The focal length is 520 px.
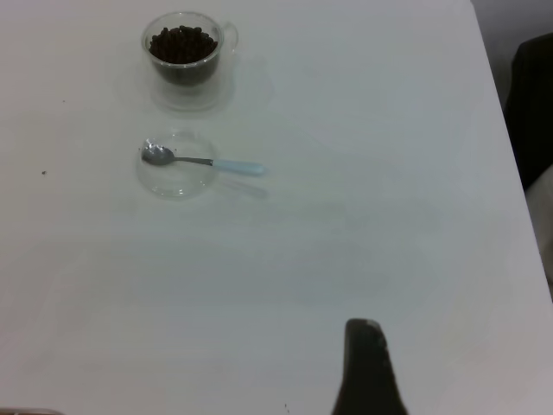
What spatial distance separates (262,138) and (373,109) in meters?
0.14

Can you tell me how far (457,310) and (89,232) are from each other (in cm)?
35.8

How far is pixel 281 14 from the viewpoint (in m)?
0.70

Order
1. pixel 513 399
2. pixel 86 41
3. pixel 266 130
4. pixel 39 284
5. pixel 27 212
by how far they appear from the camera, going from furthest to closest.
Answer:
pixel 86 41 > pixel 266 130 > pixel 27 212 > pixel 39 284 > pixel 513 399

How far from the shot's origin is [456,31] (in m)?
0.69

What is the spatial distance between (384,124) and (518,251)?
19.6 centimetres

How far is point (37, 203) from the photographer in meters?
0.53

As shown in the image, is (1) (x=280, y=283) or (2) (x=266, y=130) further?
(2) (x=266, y=130)

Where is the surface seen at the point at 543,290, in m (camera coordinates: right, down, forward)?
(0.255, 0.073, 0.499)

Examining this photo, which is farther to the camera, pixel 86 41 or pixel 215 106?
pixel 86 41

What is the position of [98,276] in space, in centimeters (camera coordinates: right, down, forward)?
(-16.3, 6.0, 49.5)

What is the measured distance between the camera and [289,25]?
68.5 cm

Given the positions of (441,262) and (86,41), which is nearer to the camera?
(441,262)

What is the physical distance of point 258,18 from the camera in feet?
2.26

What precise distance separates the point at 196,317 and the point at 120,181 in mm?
173

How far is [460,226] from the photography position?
0.53 metres

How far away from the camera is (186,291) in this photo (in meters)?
0.49

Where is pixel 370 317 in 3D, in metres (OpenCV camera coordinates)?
(0.090, 0.096, 0.480)

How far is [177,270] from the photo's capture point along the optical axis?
50.0cm

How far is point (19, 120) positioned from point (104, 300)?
0.25 metres

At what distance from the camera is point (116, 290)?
48.8cm

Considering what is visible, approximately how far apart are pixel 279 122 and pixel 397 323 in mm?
259

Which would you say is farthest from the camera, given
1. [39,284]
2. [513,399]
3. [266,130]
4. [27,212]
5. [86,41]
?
[86,41]
